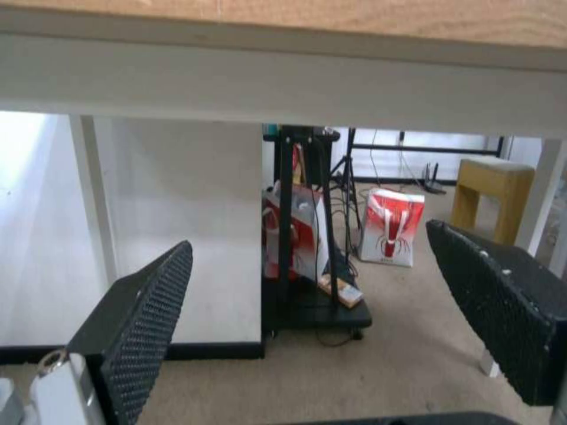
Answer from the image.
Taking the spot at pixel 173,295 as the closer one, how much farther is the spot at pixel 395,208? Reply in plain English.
The spot at pixel 395,208 is farther by 1.41 meters.
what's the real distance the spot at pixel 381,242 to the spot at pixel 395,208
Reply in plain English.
About 0.15 meters apart.
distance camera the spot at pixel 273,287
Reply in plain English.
1.20 meters from the camera.
